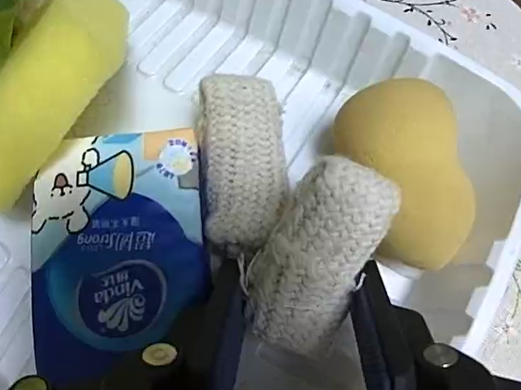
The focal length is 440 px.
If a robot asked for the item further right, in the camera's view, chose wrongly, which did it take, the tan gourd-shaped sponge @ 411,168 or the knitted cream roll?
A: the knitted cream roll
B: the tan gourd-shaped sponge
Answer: A
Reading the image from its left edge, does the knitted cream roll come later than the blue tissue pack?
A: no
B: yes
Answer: B
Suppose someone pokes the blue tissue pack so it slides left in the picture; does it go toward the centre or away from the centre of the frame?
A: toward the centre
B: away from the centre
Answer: B
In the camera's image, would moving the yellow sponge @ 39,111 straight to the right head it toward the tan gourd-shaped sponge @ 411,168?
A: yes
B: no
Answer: A
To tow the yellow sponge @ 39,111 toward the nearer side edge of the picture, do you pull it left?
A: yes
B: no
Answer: A
